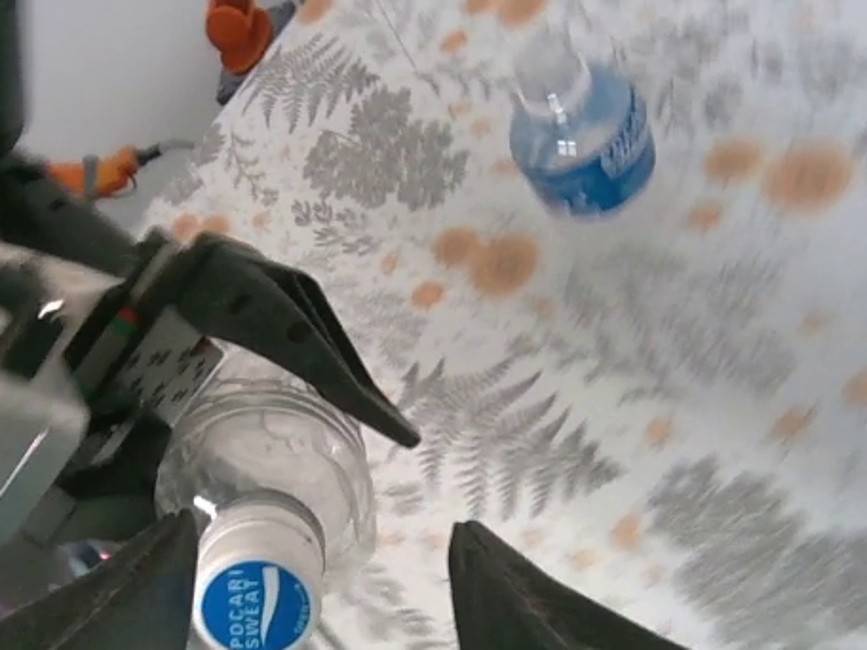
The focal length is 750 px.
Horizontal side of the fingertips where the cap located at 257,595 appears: left
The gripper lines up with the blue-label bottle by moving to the right.
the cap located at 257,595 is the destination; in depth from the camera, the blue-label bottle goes closer
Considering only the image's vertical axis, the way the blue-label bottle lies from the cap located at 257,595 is up.
